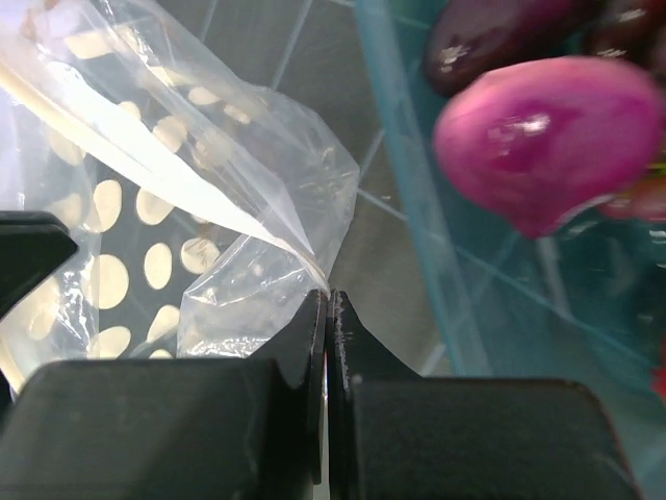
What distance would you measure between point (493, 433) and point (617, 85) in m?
0.136

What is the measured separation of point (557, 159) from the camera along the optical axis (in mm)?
135

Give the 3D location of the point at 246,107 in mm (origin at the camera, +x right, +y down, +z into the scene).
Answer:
(-69, -110, 317)

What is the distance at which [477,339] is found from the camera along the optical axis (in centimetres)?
16.4

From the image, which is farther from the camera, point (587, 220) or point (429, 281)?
point (587, 220)

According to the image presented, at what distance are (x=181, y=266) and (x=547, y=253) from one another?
12.13 inches

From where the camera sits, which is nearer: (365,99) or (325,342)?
(325,342)

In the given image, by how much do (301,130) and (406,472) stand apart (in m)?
0.290

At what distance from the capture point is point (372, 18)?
185 mm

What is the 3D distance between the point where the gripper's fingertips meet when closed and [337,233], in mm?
136

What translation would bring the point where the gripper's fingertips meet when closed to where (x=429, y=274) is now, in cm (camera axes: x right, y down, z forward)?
(4.2, -0.8, 2.1)

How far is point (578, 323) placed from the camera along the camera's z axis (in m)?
0.208

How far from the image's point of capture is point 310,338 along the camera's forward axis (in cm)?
9.4

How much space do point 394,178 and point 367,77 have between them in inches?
2.82

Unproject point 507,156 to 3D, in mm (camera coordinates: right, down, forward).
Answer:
(60, -32, 141)

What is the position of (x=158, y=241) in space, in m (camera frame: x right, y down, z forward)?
(-0.173, -0.008, 0.401)

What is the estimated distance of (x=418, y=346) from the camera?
10.05 inches

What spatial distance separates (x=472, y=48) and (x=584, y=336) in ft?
0.495

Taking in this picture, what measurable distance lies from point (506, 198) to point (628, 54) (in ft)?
0.202

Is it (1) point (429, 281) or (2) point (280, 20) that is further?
(2) point (280, 20)

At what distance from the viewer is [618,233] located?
19.7cm

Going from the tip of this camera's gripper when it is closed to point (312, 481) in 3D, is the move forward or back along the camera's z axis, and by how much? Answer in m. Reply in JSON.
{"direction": "back", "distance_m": 0.065}

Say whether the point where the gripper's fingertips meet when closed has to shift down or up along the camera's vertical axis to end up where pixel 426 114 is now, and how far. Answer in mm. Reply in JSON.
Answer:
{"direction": "up", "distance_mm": 78}

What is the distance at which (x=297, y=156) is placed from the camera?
29.5 cm

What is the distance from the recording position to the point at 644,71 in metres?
0.130

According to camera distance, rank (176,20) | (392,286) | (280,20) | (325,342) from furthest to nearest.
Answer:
(176,20), (280,20), (392,286), (325,342)

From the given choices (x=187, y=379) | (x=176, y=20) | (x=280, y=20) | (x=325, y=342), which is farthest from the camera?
(x=176, y=20)
